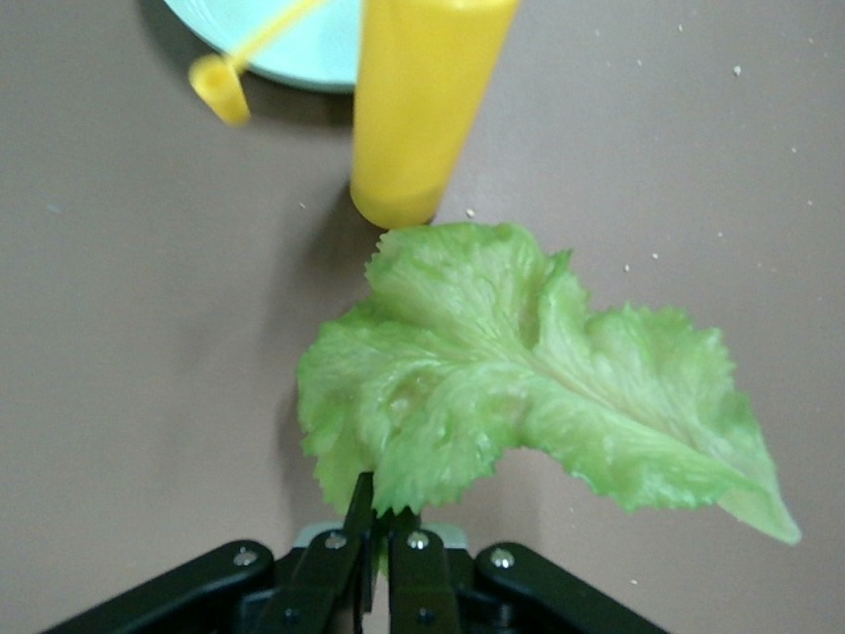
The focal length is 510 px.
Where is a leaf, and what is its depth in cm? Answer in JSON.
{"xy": [528, 383], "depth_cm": 15.3}
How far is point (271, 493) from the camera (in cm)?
21.7
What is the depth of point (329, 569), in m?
0.107
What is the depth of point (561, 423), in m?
0.146
